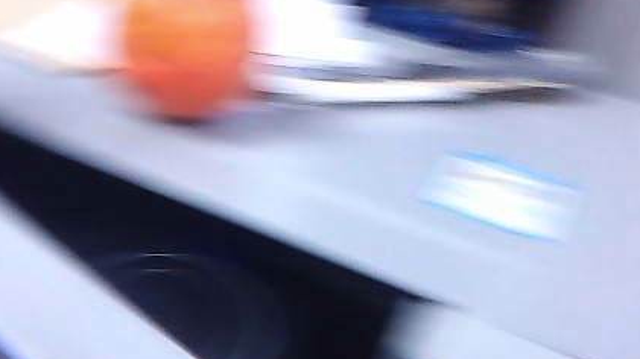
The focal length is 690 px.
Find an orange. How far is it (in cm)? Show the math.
Location: (186, 23)
Endpoints: (120, 31), (253, 31)
Span in the image = 253 - 120 = 133 px
True span ≈ 5.7 cm
Depth = focal length * true span / span in the image = 690 * 5.7 / 133 = 29.6 cm
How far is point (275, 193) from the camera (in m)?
0.287
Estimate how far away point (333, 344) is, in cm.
26.8
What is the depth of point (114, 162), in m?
0.289
